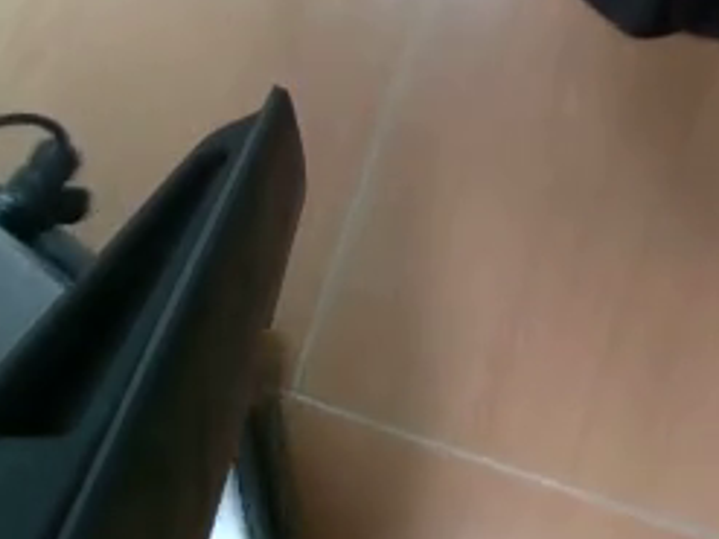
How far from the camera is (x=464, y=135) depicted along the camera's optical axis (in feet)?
2.44

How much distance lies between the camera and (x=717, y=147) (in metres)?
0.69

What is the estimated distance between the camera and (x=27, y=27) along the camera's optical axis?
0.84 m

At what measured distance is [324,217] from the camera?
2.541ft

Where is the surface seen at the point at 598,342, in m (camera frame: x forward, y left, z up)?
(0.720, -0.185, -0.058)

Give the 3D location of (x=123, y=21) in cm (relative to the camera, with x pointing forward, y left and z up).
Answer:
(81.8, 18.8, 20.5)

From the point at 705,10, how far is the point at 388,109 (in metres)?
0.37

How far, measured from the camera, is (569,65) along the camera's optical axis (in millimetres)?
722

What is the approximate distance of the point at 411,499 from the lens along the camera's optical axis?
2.482ft

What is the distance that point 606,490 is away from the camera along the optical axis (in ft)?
2.36

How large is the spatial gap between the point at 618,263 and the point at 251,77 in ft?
1.09

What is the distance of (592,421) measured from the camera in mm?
721

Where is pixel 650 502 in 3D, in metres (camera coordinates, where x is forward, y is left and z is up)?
(0.710, -0.222, -0.180)

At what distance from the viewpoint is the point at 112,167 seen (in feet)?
2.69

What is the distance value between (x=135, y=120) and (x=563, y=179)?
0.35 m

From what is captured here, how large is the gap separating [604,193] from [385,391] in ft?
0.76

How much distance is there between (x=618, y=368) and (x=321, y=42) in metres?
0.35

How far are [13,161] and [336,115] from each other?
0.874 ft
